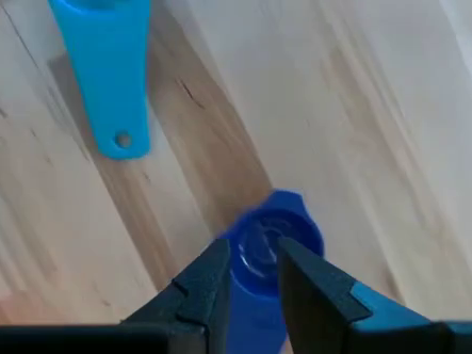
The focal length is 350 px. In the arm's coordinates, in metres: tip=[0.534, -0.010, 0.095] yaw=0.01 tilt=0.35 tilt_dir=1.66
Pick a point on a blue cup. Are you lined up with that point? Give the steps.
Blue cup: at (265, 251)
Going straight down, the gripper lands at: (247, 226)
Offset right in the image ≈ 0.011 m
Offset up in the image ≈ -0.016 m
Image right, in the arm's axes = (cos(yaw), sin(yaw)) = (cos(0.01), sin(0.01)) = (1.000, 0.010)
Image up, in the arm's axes = (-sin(yaw), cos(yaw)) = (-0.010, 1.000)
Move = offset right × image right + offset up × image up = 0.011 × (1.000, 0.010) + (-0.016) × (-0.010, 1.000) = (0.011, -0.016) m
New position = tip + move = (0.534, -0.010) + (0.011, -0.016) = (0.545, -0.026) m
Distance to move = √(0.011² + (-0.016)²) = 0.019 m
Lined up (within 0.02 m)? 0.019 < 0.02, so yes
